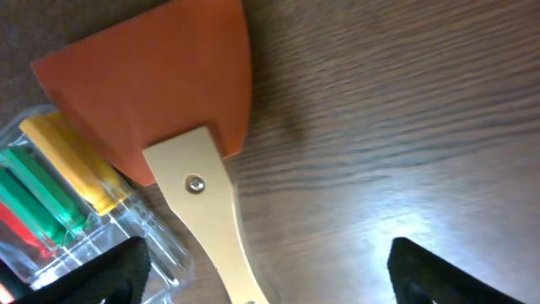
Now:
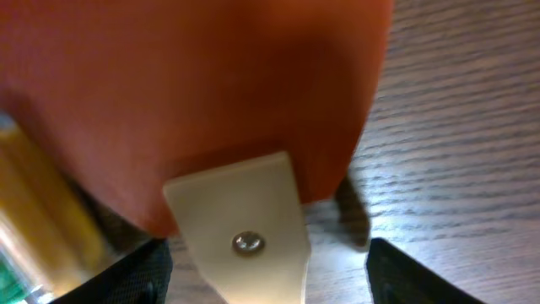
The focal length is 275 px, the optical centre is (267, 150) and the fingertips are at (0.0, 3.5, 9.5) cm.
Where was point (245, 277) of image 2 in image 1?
[195, 204]
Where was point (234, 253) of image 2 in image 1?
[188, 191]
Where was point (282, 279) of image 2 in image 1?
[218, 206]
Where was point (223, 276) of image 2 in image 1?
[181, 203]
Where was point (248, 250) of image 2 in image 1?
[197, 189]
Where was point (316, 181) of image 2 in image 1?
[232, 144]
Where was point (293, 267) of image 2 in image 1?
[222, 196]
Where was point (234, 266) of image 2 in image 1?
[189, 199]
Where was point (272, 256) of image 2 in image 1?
[211, 192]
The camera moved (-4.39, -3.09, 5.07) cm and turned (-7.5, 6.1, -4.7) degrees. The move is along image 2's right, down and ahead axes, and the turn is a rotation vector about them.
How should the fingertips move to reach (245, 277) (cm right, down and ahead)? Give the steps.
Match in image 1: (195, 204)
Lens distortion: small
Corrected for the turn = (195, 204) rotated by (7.5, -6.1, 4.7) degrees = (161, 161)
Disparity in y = 161 - 277 = -116 px
Pixels from centre = 161 - 150 = 11 px
Depth = (focal length * move down - pixels from centre * move ahead) / disparity = (275 * (-3.09) - 11 * 5.07) / (-116) = (-849.75 - 55.77) / (-116) = -905.52 / (-116) = 7.8 cm
Right of the camera = (x - centre x) * depth / focal length = (245 - 267) * 7.8 / 275 = -0.6 cm
Down from the camera = (y - centre y) * depth / focal length = (277 - 150) * 7.8 / 275 = 3.6 cm
Offset = (right, down, depth) - fingertips = (-0.6, 3.6, 7.8) - (0.0, 3.5, 9.5) = (-0.6, 0.1, -1.7) cm
Between the fingers? yes
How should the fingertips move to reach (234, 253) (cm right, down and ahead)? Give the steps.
Match in image 1: (188, 191)
Lens distortion: small
Corrected for the turn = (188, 191) rotated by (7.5, -6.1, 4.7) degrees = (154, 148)
Disparity in y = 148 - 253 = -105 px
Pixels from centre = 148 - 150 = -2 px
Depth = (focal length * move down - pixels from centre * move ahead) / disparity = (275 * (-3.09) - (-2) * 5.07) / (-105) = (-849.75 - (-10.14)) / (-105) = -839.61 / (-105) = 8.0 cm
Right of the camera = (x - centre x) * depth / focal length = (234 - 267) * 8.0 / 275 = -1.0 cm
Down from the camera = (y - centre y) * depth / focal length = (253 - 150) * 8.0 / 275 = 3.0 cm
Offset = (right, down, depth) - fingertips = (-1.0, 3.0, 8.0) - (0.0, 3.5, 9.5) = (-1.0, -0.5, -1.5) cm
Between the fingers? maybe
